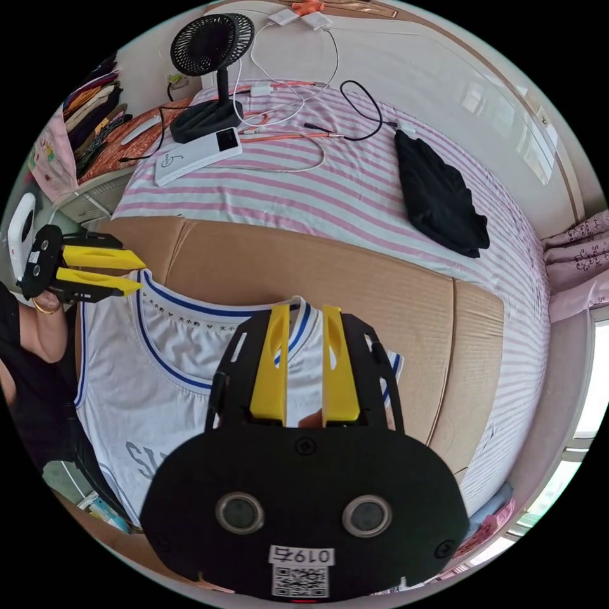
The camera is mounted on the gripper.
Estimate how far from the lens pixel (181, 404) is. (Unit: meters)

0.21 m, roughly.

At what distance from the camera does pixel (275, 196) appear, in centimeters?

Roughly 29 cm.

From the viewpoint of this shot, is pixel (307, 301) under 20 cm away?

no

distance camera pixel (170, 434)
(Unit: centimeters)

I'd estimate 20 cm.

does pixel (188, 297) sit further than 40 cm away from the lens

no

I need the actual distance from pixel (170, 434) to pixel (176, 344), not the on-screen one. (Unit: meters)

The distance is about 0.15 m.

